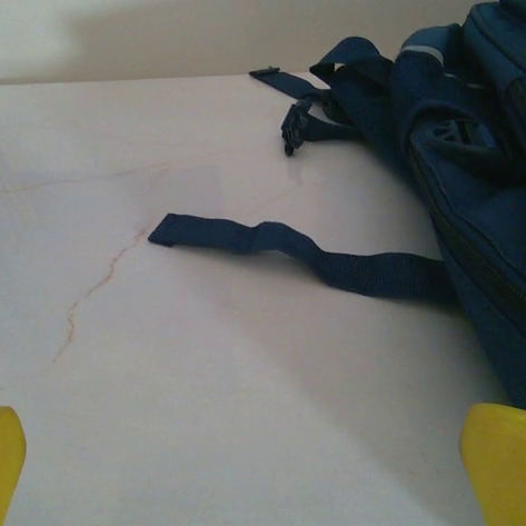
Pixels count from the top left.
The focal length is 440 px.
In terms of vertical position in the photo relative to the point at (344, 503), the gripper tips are further up.
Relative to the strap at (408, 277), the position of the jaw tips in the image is lower.
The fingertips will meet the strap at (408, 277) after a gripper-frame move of 0.080 m to the right, 0.021 m down and 0.113 m forward.
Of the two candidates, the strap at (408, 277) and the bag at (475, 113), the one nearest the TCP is the strap.
